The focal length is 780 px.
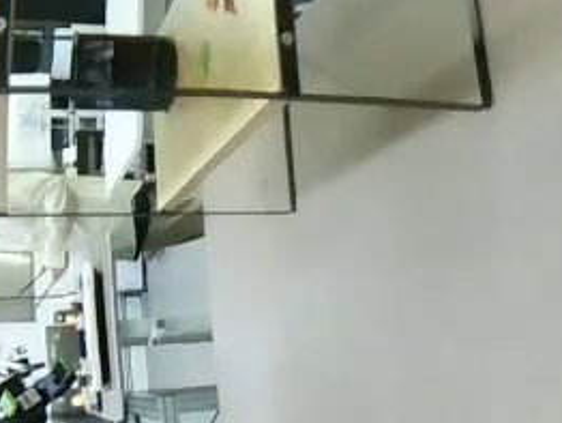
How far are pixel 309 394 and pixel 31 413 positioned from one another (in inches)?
16.12

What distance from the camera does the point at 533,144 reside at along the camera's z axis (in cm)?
48.2

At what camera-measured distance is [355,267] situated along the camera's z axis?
2.438 ft

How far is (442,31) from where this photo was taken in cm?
58.8

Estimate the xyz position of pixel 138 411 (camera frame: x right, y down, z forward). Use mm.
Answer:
(-551, 747, 2832)

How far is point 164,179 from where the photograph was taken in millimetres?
800

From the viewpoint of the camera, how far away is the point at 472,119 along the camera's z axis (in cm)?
55.1

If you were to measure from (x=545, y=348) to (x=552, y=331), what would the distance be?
1.4 cm

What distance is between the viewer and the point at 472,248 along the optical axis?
551 mm

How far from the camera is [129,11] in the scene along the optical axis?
6.984ft

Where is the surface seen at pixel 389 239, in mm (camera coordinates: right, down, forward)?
(95, 25, 678)

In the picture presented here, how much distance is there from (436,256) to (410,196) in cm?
6.4

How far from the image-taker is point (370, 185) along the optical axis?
714mm

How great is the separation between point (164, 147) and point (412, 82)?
0.287m

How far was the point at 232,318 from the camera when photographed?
113.8 centimetres

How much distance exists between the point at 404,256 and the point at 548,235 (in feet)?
0.633

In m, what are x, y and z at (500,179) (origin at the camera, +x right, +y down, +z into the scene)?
(0.151, -0.022, 0.516)

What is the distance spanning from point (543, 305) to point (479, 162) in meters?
0.122
